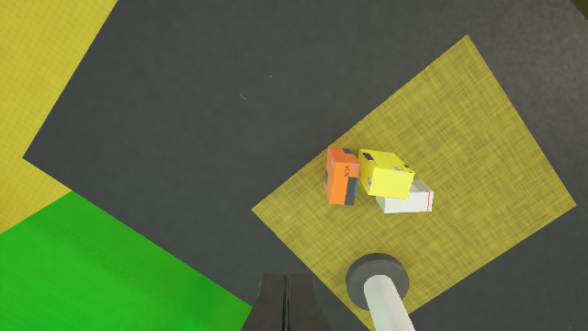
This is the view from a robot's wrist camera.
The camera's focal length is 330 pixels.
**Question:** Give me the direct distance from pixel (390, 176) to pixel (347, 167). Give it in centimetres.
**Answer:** 4.7

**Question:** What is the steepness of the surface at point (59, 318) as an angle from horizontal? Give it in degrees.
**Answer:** 90

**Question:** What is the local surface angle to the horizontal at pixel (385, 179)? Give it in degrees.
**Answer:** 0

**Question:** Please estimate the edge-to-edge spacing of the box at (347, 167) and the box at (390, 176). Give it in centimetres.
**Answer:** 1.1

